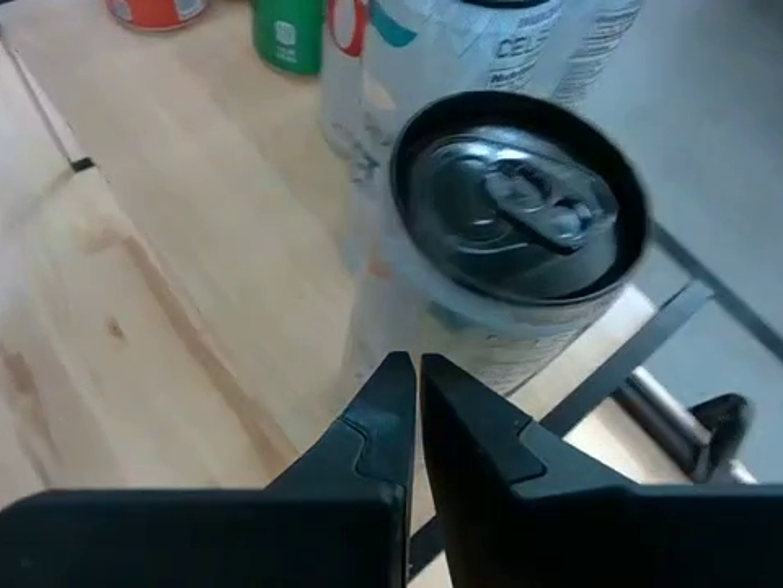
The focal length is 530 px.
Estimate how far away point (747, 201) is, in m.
1.69
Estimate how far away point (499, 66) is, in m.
0.15
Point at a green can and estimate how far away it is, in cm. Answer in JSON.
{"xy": [287, 46], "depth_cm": 30.7}
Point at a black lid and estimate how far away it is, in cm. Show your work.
Pixel: (519, 219)
Edges: (395, 158), (643, 241)
Size in the image = √((643 − 395)² + (241 − 158)²) = 262 px
Real size ≈ 5.4 cm
Distance from the camera = focal length × real size ÷ size in the image = 530 × 5.4 ÷ 262 = 10.9 cm
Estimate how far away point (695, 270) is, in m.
1.54
